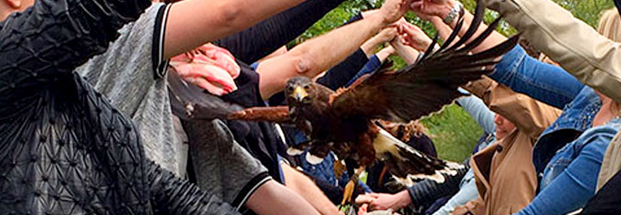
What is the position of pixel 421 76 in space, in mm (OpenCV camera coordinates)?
(346, -96, 2958)

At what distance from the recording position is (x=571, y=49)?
101 inches

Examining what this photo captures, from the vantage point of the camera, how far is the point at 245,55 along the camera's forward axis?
4176 millimetres

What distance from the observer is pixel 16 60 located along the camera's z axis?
193 centimetres

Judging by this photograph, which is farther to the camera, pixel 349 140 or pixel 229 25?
pixel 349 140

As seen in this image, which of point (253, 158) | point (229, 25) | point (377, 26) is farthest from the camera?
point (377, 26)

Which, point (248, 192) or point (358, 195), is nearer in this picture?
point (248, 192)

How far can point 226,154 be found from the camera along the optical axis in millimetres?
3238

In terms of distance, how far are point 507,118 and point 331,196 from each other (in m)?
0.96

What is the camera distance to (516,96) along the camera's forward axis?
4.34 m

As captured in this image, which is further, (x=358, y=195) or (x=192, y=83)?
(x=358, y=195)

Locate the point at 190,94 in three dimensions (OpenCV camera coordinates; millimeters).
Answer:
(-397, -45, 3162)

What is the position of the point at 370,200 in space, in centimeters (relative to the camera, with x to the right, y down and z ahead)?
(29, 45, 461)

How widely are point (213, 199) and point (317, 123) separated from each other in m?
0.83

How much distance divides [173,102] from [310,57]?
4.12 ft

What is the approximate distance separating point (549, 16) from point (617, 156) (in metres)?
0.58

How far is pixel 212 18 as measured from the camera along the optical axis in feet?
7.44

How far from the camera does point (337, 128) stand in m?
3.40

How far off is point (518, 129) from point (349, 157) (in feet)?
4.28

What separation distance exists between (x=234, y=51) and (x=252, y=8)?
184cm

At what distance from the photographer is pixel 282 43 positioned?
170 inches

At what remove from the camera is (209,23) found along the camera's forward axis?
2.27 meters

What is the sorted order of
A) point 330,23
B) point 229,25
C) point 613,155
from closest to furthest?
1. point 229,25
2. point 613,155
3. point 330,23
